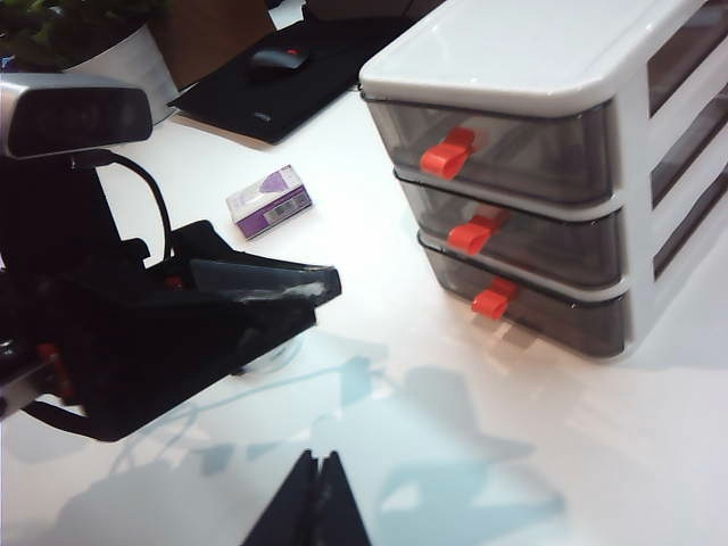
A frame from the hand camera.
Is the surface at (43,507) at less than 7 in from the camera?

no

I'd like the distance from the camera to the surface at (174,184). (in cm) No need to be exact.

68 cm

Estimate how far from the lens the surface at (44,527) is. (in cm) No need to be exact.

34 cm

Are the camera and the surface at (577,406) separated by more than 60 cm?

no

